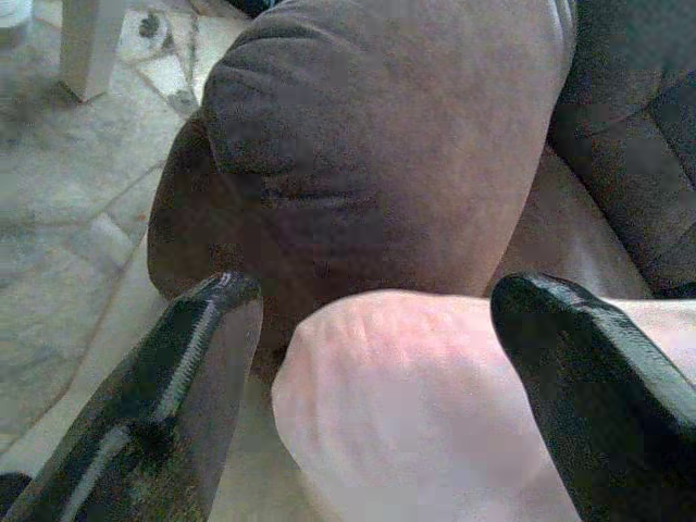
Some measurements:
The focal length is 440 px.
Q1. Check which of the point at x=415, y=190 and the point at x=575, y=491 is farther from the camera.
A1. point at x=415, y=190

Q2. Where along the depth axis is the point at x=637, y=494, counting from the camera? [inches] Digits only.
A2. 2.4

Q3. Determine whether the point at x=318, y=246 is positioned farther from the camera than the point at x=47, y=123. Yes or no?
A3. no

Q4. What's the range from the camera to the point at x=442, y=340? [inches] Digits only.
A4. 7.3

